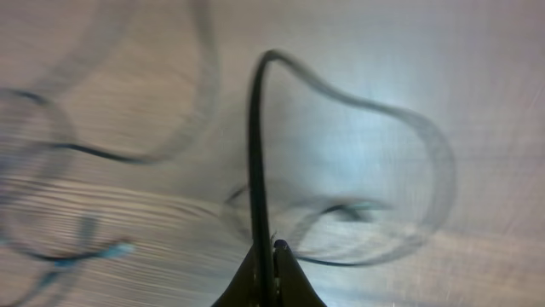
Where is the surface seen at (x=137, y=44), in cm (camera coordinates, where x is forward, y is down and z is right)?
(29.1, -11.6, -14.4)

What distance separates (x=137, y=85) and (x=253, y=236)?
20.0 cm

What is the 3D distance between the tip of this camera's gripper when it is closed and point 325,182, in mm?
193

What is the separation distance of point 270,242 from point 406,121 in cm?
18.4

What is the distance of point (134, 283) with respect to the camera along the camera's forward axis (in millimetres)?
297

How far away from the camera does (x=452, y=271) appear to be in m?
0.27

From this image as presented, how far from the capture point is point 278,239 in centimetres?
28.4

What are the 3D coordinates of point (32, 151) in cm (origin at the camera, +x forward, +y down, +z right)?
(30.2, -0.3, -26.6)

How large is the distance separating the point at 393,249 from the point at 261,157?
163mm

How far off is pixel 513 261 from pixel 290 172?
236 mm

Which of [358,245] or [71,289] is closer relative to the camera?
[358,245]

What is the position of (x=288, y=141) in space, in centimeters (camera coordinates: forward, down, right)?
(28.3, -1.2, 1.5)

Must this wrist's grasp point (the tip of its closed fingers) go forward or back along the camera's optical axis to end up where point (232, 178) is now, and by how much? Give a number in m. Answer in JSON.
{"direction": "forward", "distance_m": 0.192}

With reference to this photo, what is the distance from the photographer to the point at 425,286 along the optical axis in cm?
27.6

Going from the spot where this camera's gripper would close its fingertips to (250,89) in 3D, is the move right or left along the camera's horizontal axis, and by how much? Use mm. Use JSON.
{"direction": "left", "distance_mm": 22}

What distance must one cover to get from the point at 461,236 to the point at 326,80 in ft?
0.67

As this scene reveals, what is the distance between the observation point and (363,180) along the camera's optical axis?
0.28 meters

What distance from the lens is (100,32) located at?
294 mm

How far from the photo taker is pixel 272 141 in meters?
0.28

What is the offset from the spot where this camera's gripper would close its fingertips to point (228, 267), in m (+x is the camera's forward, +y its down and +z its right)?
(0.194, 0.085, -0.046)

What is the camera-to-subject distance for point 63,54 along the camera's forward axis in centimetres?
29.7

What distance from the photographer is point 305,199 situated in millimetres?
283

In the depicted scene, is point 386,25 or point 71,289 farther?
point 71,289

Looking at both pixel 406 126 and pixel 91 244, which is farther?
pixel 91 244

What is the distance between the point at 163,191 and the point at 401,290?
266 mm
